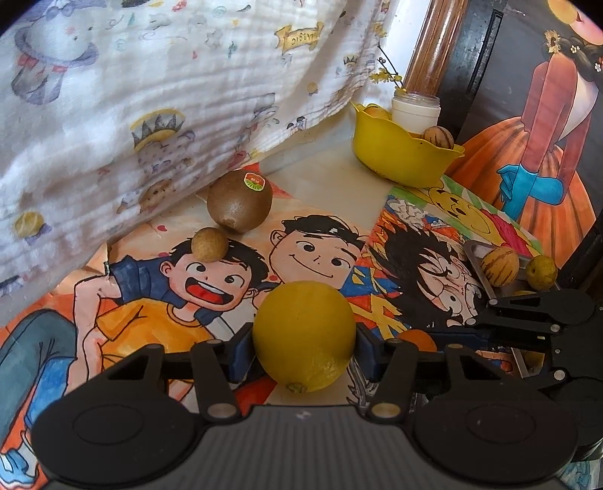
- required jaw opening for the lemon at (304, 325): 5 cm
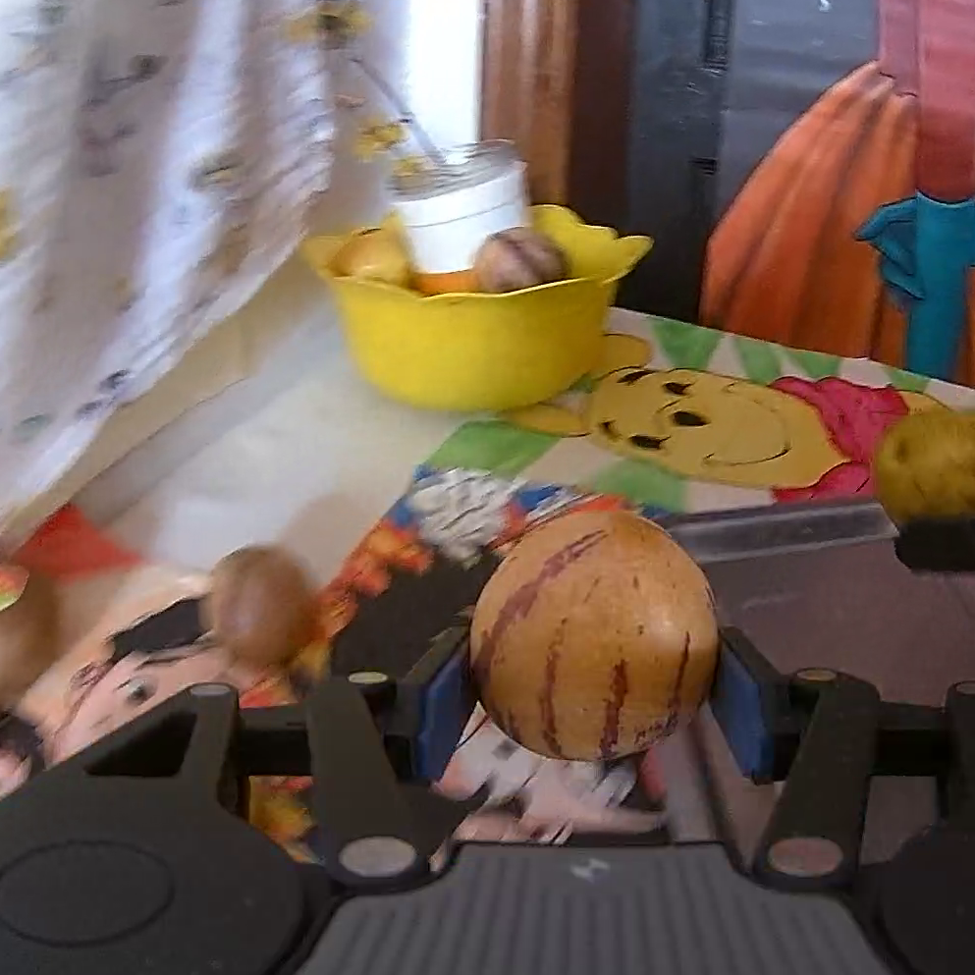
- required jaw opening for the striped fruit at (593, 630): 4 cm
